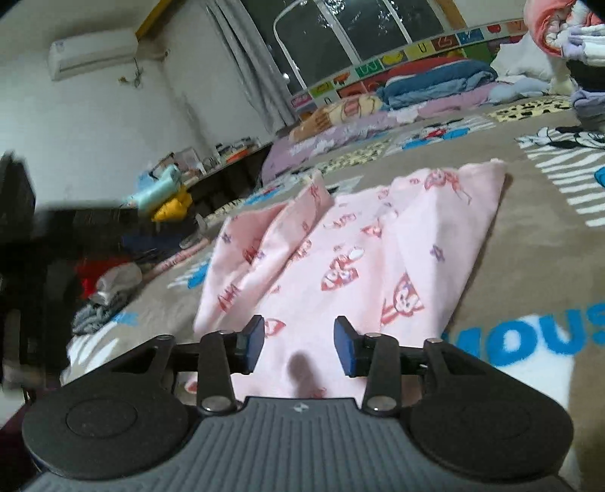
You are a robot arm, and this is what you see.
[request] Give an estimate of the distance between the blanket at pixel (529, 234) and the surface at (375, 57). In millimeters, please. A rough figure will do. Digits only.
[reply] 1654
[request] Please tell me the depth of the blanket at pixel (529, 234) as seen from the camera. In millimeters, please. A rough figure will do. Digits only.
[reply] 158
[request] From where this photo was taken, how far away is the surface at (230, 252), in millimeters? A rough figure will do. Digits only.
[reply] 292
